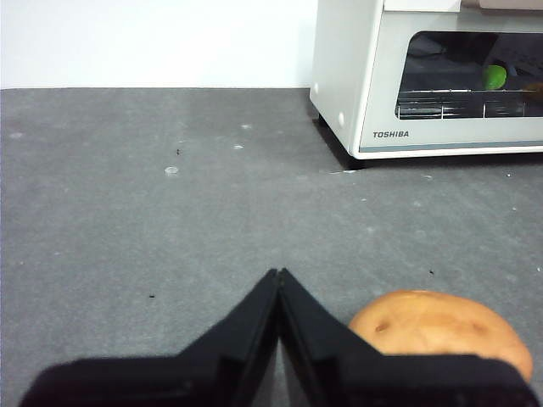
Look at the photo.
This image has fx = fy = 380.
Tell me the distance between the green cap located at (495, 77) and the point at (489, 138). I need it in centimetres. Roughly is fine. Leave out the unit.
7
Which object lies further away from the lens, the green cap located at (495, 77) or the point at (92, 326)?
green cap located at (495, 77)
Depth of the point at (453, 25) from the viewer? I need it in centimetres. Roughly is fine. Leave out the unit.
36
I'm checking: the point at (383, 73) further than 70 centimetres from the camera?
no
